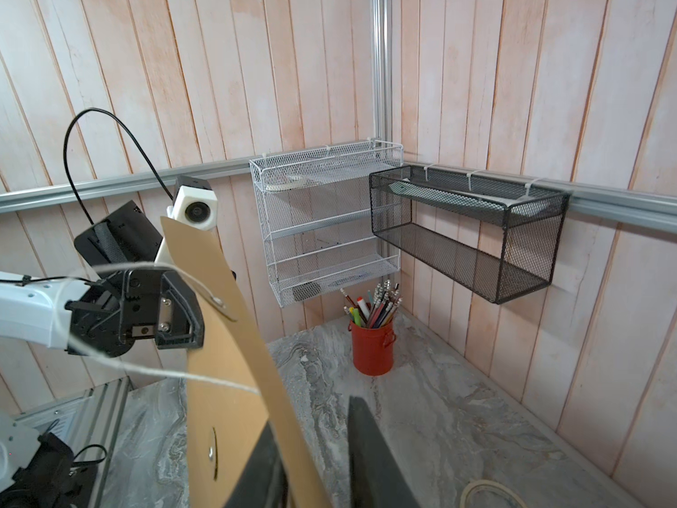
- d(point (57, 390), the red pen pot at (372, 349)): 724 millimetres
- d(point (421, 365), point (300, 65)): 692 millimetres
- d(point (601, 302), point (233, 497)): 566 millimetres
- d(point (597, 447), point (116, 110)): 1013 millimetres
